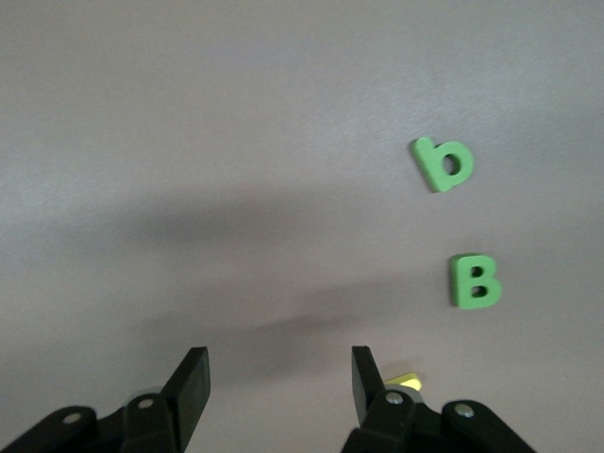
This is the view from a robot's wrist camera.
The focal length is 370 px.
Question: Along the viewing direction, how far away is point (239, 307)?
Answer: About 215 mm from the camera.

Question: distance camera point (152, 162)
Answer: Somewhere near 204 mm.

Question: How much distance separates the camera from point (406, 405)?
Answer: Roughly 108 mm.

Question: I'm wondering how far point (176, 436) is from point (261, 377).
Answer: 110 mm or so.

Question: Where along the depth axis is point (261, 377), counting from the camera?
Answer: About 222 mm.

Question: Seen from the camera, which is farther off, point (176, 436) or point (420, 44)?
Answer: My answer is point (420, 44).

Question: Let me know the depth of point (88, 27).
Answer: I'd say 194 mm.

